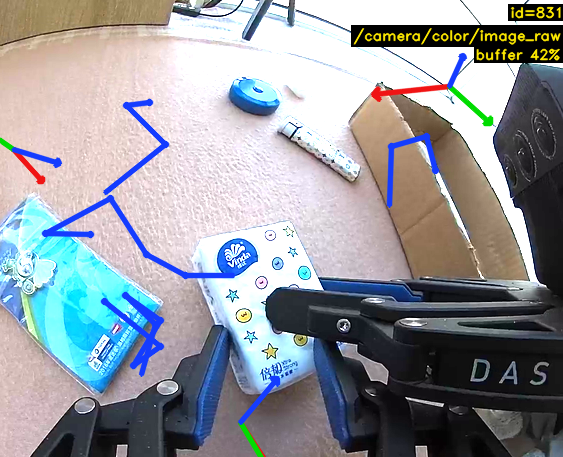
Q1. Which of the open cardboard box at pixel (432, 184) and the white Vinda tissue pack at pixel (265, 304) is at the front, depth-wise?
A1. white Vinda tissue pack

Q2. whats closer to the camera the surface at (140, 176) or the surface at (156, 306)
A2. surface at (156, 306)

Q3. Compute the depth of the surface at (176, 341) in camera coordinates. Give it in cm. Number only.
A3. 12.9

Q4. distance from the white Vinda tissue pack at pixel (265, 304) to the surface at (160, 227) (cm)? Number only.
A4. 8.1

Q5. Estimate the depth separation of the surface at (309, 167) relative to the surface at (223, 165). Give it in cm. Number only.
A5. 3.9

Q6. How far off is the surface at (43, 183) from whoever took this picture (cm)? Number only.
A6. 13.3

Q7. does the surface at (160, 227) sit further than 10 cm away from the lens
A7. Yes.

